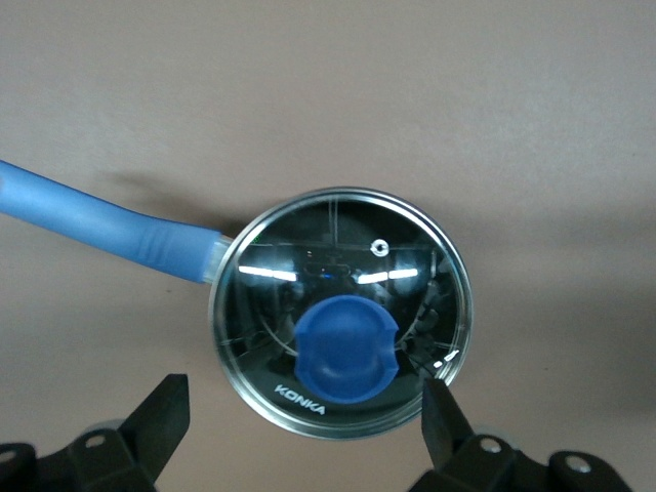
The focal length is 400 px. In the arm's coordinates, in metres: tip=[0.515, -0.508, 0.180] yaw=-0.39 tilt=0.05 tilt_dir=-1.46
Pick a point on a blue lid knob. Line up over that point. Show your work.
Blue lid knob: at (346, 364)
Where the gripper would land: (309, 352)
Error right in the picture ≈ 0.021 m
Error up in the picture ≈ -0.009 m
Picture right, in the arm's axes = (cos(yaw), sin(yaw)) = (cos(-0.39), sin(-0.39)) = (0.925, -0.380)
Picture up, in the arm's axes = (-sin(yaw), cos(yaw)) = (0.380, 0.925)
Move = error right × picture right + error up × picture up = 0.021 × (0.925, -0.380) + (-0.009) × (0.380, 0.925) = (0.016, -0.016) m
Goal = tip + move = (0.515, -0.508) + (0.016, -0.016) = (0.531, -0.524) m
Distance to move = √(0.016² + (-0.016)²) = 0.023 m
Lined up before the move (within 0.02 m)? 0.023 ≥ 0.02, so no
